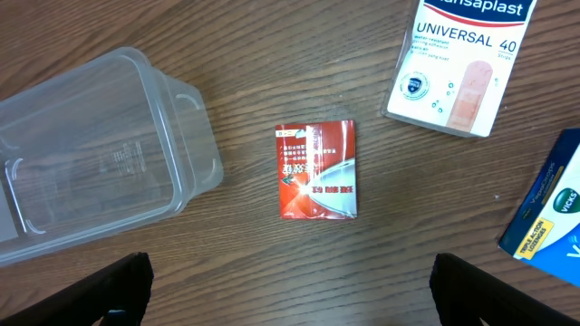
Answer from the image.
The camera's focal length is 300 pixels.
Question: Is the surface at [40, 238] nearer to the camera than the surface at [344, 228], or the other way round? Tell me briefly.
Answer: Looks like the surface at [344, 228].

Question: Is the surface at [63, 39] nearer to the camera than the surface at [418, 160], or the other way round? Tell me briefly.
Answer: Looks like the surface at [418, 160].

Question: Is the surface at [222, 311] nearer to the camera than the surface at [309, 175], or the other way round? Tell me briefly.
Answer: Looks like the surface at [309, 175].

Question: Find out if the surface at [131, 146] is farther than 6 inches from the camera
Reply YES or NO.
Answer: YES

